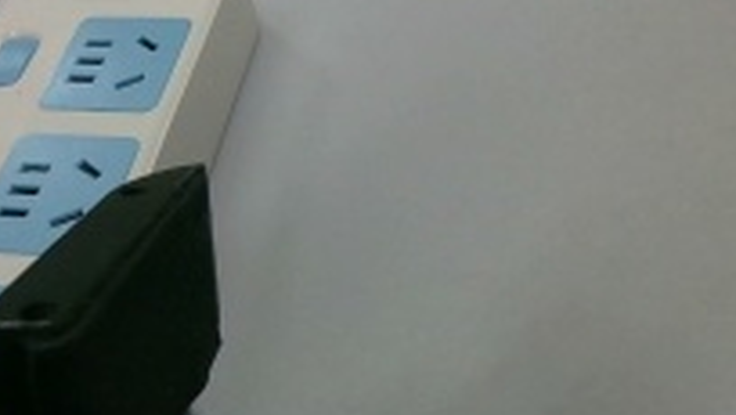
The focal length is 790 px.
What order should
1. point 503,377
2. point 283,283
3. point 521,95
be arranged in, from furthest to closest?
point 521,95, point 283,283, point 503,377

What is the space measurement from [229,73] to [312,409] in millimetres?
102

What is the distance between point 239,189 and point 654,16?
137 millimetres

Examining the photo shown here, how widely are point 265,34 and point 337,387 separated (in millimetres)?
124

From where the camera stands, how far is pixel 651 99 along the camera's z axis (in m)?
0.22

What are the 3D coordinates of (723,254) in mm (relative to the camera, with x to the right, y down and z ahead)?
(88, 12, 188)

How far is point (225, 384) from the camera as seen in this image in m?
0.19

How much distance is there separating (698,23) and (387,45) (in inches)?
3.80

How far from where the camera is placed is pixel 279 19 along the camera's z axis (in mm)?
259

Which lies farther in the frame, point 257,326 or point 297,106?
point 297,106

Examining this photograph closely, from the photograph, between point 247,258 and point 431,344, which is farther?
point 247,258

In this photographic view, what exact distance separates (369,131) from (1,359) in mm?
163

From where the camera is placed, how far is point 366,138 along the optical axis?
0.741 feet

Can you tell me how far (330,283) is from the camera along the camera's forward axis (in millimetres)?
202

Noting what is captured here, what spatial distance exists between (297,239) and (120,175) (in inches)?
1.86

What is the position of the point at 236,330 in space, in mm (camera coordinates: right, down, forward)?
(-32, 30, 199)

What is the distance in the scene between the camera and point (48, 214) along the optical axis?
190mm

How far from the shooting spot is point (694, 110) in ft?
0.70

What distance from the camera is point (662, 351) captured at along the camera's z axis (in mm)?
178

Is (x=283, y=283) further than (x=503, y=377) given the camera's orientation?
Yes

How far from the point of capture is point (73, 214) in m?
0.19

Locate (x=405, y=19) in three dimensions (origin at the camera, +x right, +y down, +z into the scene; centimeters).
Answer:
(1.3, -6.1, 25.0)

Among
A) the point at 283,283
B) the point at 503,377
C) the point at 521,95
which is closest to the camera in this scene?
the point at 503,377
